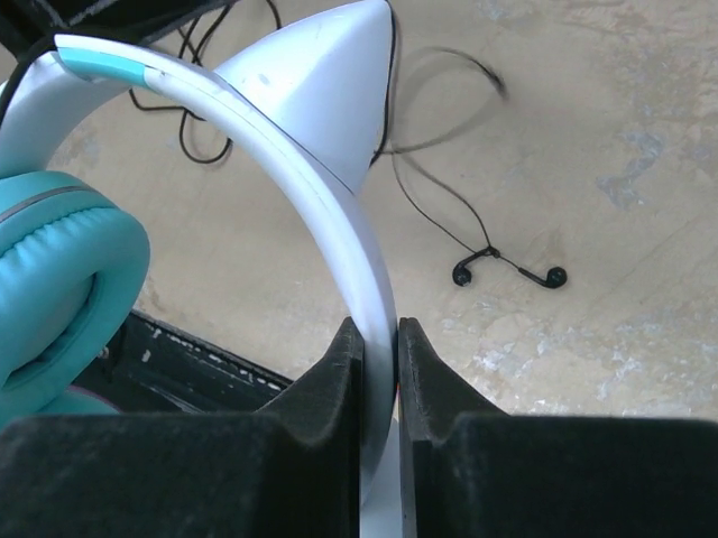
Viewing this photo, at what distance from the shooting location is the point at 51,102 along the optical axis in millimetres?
134

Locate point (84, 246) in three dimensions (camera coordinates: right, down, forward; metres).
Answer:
(-0.077, -0.006, 0.140)

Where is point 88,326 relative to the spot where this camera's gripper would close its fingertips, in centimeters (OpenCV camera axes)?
(-9.4, 0.1, 1.1)

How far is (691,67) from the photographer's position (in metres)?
0.335

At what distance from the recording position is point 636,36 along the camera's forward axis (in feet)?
1.138

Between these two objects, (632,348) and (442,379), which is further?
(632,348)

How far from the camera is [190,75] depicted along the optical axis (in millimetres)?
120

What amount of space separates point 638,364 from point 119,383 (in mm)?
510

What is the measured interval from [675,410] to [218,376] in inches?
15.95

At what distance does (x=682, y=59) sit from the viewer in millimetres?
337

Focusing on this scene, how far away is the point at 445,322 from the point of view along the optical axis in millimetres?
410

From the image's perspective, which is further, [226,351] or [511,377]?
[226,351]

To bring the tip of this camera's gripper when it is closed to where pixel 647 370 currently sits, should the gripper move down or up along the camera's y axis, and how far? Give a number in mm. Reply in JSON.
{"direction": "down", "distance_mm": 59}

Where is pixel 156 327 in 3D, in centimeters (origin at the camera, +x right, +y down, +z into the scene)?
(-21.2, 6.2, 52.1)

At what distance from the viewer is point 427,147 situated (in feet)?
1.341

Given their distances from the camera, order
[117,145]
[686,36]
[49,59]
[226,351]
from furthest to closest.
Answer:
[117,145] → [226,351] → [686,36] → [49,59]

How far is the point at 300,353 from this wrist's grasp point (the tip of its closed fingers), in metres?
0.326

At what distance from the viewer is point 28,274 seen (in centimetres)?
12.9

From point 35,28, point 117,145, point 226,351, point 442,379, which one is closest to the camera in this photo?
point 442,379

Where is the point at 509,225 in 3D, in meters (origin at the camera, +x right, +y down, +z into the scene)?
(0.122, -0.035, 0.387)

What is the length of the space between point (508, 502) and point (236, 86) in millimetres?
118

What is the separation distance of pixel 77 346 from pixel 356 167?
0.349 feet

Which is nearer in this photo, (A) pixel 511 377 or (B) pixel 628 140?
(B) pixel 628 140

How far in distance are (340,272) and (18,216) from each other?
0.280 ft

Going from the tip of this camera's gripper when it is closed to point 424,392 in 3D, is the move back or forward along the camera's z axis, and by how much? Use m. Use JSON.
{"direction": "back", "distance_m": 0.064}

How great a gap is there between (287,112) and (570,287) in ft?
1.033

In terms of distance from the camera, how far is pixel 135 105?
20.51 inches
